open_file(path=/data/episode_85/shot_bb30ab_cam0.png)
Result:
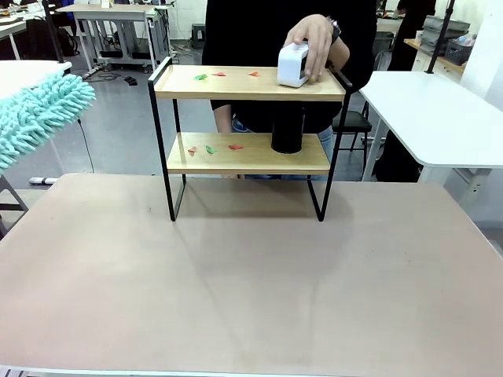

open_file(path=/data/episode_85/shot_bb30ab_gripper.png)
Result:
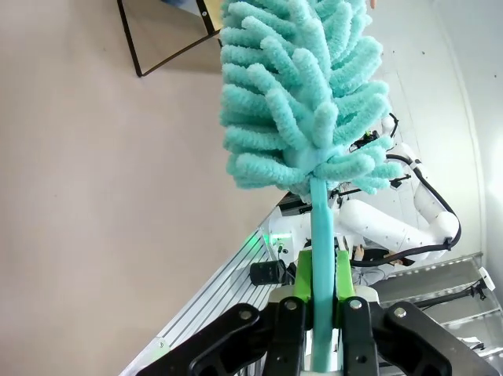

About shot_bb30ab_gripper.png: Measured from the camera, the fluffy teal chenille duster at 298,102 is 12.0 centimeters away.
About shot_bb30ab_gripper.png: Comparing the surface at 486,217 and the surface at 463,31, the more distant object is the surface at 486,217.
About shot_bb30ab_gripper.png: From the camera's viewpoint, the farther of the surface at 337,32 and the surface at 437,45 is the surface at 437,45.
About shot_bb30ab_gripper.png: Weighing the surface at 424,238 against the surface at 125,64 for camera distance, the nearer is the surface at 125,64.
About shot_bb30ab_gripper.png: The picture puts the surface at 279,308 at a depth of 10.0 centimeters.
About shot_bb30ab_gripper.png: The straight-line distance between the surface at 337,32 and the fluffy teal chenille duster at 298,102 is 4.3 centimeters.
